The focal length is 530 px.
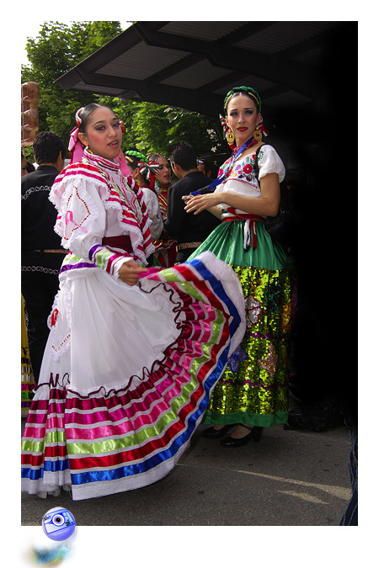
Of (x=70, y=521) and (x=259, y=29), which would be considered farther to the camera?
(x=259, y=29)

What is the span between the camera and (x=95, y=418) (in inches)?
93.9

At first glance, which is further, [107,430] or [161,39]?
[161,39]

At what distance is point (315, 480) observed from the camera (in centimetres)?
264

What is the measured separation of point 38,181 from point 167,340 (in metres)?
1.65

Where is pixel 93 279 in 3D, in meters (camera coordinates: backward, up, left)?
(-2.48, 0.02, 0.45)

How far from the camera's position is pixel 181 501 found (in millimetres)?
2428

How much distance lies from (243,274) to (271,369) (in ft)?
1.81

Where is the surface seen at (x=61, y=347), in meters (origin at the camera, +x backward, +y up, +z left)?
(-2.51, -0.30, 0.60)

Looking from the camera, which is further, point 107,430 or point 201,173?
point 201,173

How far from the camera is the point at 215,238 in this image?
10.3 feet

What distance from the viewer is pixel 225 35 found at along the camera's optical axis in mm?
3445

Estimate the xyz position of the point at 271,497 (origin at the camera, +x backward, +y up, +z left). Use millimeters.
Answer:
(-2449, -980, -376)

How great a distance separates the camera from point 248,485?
259 centimetres

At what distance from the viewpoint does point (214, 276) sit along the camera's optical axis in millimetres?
2488

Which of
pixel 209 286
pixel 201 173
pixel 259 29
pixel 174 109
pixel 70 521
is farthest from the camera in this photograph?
pixel 174 109

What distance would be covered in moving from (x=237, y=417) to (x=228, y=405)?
0.29 ft

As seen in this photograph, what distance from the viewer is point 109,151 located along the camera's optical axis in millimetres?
2648

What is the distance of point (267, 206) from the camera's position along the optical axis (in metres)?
2.89

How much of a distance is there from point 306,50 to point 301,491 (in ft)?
8.06

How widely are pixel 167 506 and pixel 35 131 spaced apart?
2.45 m

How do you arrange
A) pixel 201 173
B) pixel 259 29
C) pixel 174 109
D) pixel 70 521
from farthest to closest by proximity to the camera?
pixel 174 109
pixel 201 173
pixel 259 29
pixel 70 521

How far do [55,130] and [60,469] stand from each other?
3587 millimetres
